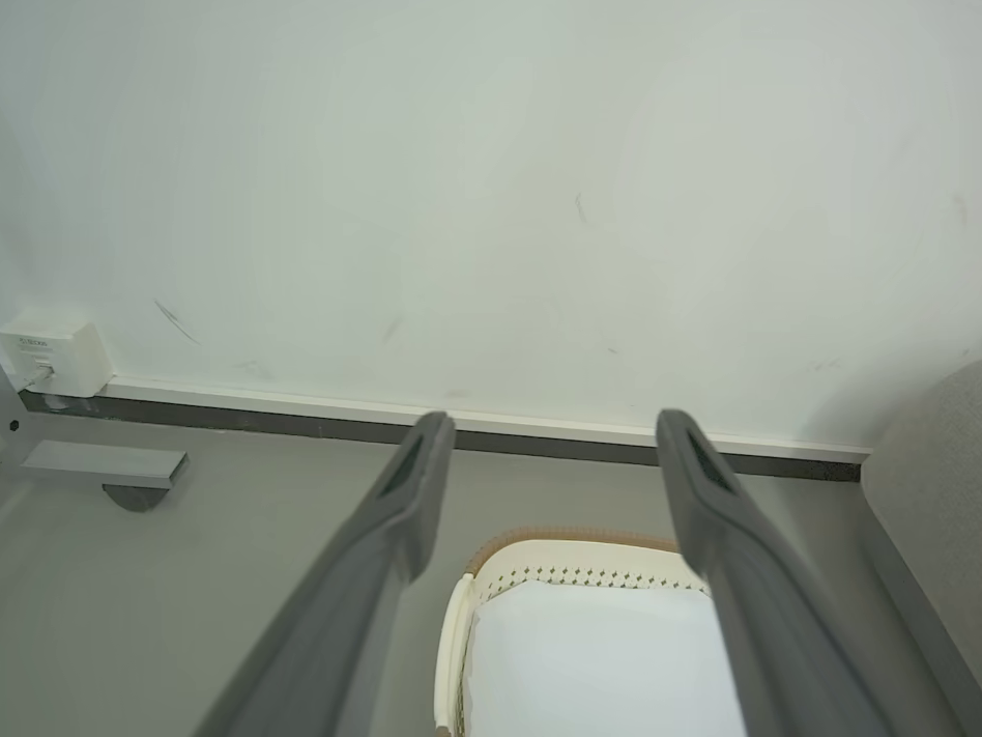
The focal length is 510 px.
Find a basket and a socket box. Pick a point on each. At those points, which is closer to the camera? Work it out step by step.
Basket: at (584, 545), depth: about 49.5 cm
Socket box: at (56, 356), depth: about 59.5 cm
Depths: 49.5 < 59.5
Answer: basket
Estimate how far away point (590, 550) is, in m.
0.500
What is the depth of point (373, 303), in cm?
61.9
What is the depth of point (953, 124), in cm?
51.1
